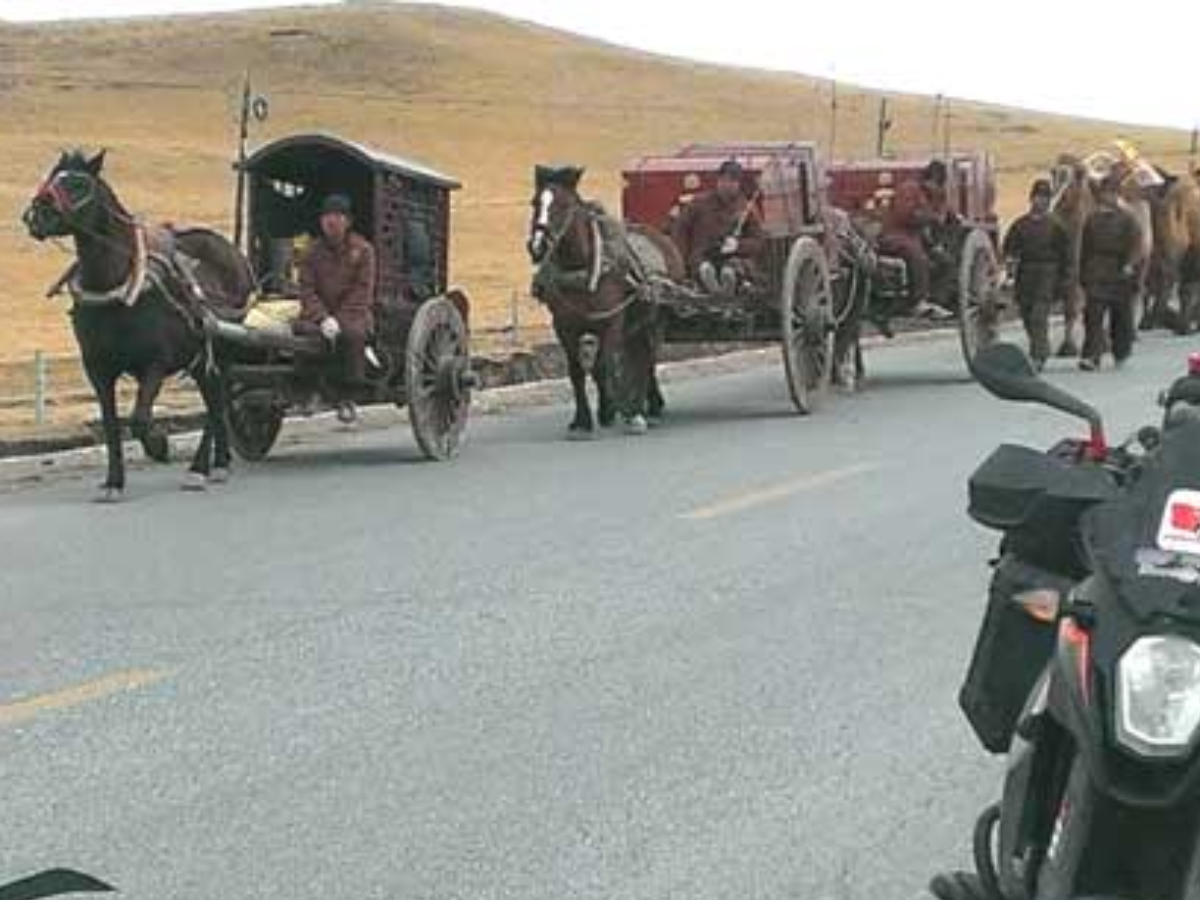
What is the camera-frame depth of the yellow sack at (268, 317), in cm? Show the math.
Opposite edges: (247, 312), (298, 316)
True span parallel to the image plane ≈ 34.1 cm
Apparent span = √((298 − 247)² + (316 − 312)²) = 51 px
Focal length ≈ 2280 px
Distance from the camera = focal length × true span ÷ apparent span = 2280 × 34.1 ÷ 51 = 1524.5 cm
